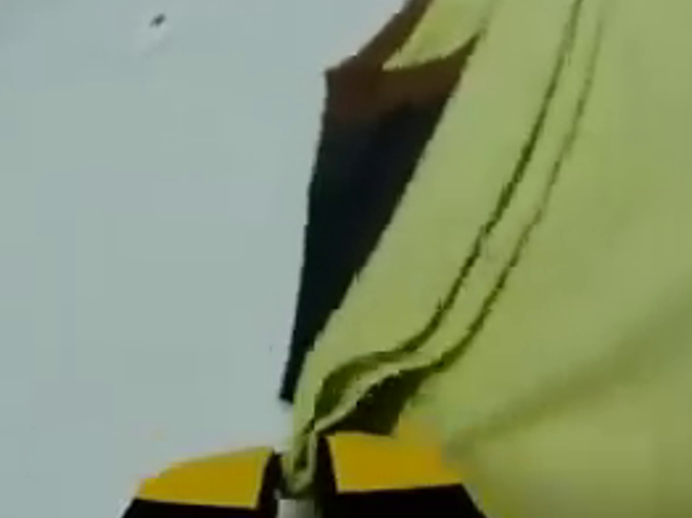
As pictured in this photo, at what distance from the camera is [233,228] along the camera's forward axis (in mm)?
189

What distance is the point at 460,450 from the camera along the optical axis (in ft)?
0.385

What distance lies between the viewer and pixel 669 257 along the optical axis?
0.124 metres

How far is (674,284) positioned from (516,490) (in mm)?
61

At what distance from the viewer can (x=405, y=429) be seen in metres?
0.123

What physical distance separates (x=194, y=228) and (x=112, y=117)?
103mm

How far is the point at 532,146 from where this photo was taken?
155mm

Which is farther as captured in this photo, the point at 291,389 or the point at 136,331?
the point at 136,331

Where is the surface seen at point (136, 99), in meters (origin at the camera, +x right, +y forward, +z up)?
(-0.103, 0.255, 0.078)

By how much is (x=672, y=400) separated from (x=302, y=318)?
101mm

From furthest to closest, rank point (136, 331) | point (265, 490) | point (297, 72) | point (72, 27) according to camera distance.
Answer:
1. point (72, 27)
2. point (297, 72)
3. point (136, 331)
4. point (265, 490)

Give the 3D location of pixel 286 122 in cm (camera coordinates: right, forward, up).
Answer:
(-2.2, 20.9, 5.2)

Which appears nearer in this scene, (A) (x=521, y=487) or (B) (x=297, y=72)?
(A) (x=521, y=487)

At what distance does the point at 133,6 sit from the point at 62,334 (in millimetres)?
238

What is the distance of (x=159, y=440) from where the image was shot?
0.154 meters

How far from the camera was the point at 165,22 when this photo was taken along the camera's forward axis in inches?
11.47

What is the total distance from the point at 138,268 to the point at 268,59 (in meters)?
0.109

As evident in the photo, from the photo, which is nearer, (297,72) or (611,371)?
(611,371)

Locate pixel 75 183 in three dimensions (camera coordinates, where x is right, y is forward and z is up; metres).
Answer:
(-0.124, 0.235, 0.032)

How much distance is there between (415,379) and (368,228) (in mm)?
54

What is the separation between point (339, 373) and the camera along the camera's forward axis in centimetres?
12.7

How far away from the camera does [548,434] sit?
118 mm

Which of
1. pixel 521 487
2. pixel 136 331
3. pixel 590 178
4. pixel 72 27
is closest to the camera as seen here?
pixel 521 487
